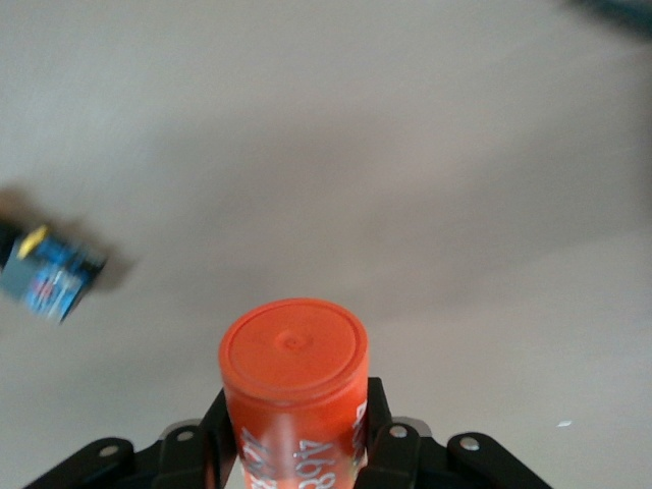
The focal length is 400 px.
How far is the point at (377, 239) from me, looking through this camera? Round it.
23 cm
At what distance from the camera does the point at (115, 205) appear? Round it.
23 cm
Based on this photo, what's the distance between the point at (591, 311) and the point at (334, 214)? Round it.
17 cm
